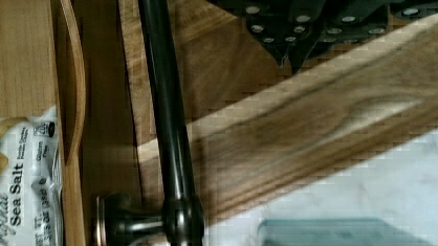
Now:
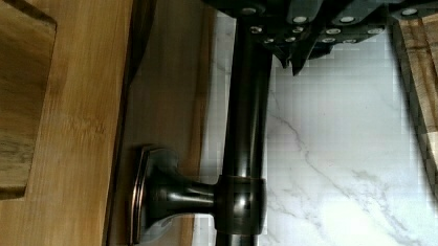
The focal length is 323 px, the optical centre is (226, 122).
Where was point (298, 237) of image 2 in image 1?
out of view
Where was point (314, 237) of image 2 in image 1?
out of view
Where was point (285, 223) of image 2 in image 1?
out of view
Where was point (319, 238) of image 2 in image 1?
out of view
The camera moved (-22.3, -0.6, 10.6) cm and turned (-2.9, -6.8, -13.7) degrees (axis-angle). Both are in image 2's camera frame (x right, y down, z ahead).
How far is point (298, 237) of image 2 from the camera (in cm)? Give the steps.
In image 1: out of view, so can't triangulate
Depth by eye ≈ 23.1 cm
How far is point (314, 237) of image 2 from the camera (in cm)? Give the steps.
In image 1: out of view, so can't triangulate
Depth by eye ≈ 22.9 cm
